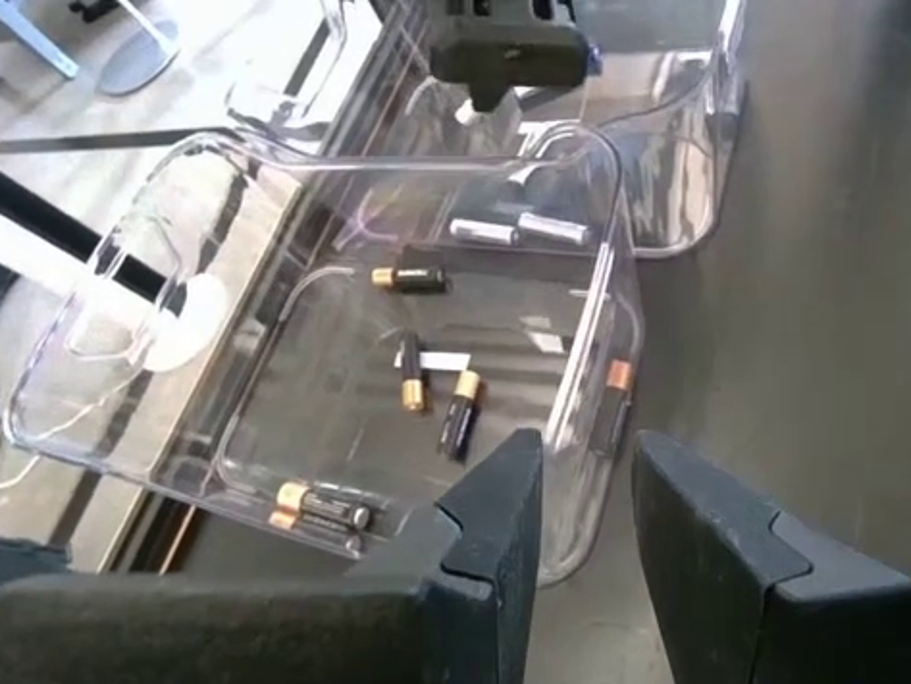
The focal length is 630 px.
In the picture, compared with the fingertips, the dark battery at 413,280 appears higher.
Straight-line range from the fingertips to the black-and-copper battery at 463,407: 20.4cm.
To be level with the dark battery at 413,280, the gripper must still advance 25.0cm.
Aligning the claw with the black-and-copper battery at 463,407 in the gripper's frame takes 4.5cm to the left and 7.6cm down.
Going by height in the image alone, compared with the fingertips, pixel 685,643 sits lower.
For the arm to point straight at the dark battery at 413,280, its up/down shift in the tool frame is 2.7cm down.
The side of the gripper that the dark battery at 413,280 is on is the left.
